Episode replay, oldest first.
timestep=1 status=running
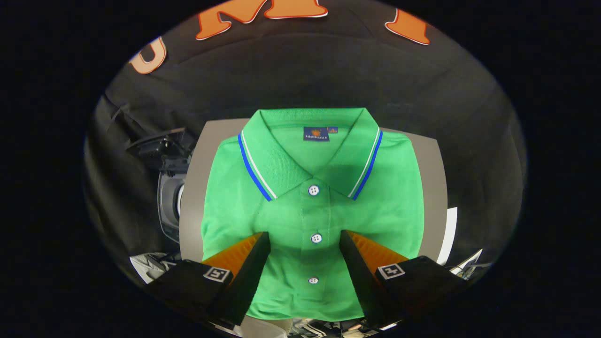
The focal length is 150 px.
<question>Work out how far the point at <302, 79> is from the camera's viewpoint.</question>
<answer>approx. 0.444 m</answer>
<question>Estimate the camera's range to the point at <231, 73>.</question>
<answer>approx. 0.388 m</answer>
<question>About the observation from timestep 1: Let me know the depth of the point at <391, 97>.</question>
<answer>approx. 0.480 m</answer>
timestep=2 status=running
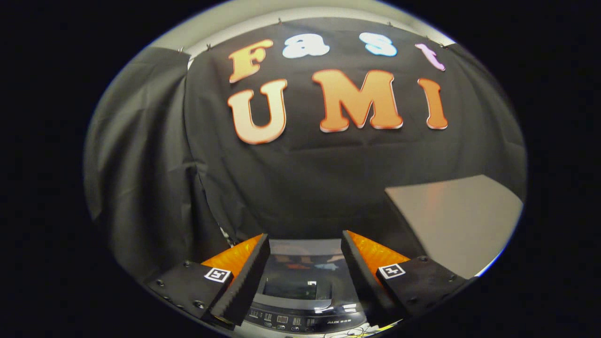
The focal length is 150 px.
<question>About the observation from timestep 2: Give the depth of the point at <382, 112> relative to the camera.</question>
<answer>approx. 0.524 m</answer>
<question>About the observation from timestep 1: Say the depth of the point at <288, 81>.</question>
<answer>approx. 0.455 m</answer>
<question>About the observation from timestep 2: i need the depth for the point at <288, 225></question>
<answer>approx. 0.721 m</answer>
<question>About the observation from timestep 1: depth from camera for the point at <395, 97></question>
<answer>approx. 0.472 m</answer>
